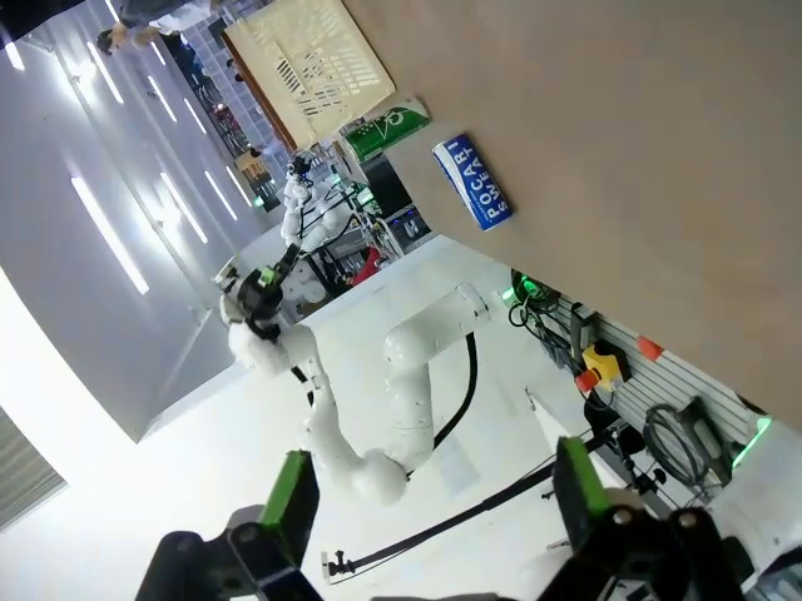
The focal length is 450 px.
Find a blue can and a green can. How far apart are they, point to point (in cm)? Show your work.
Blue can: pixel (458, 157), depth ≈ 57.6 cm
Green can: pixel (377, 134), depth ≈ 65.3 cm
Offset across the image ≈ 12.8 cm
Depth offset = 65.3 − 57.6 = 7.7 cm
Distance = √(offset across the image² + depth offset²) = √(12.8² + 7.7²) = 14.9 cm
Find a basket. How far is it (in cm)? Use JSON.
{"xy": [305, 53], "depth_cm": 65.2}
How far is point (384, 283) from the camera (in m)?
1.950
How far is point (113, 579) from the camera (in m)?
2.182
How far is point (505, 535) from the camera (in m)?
2.519
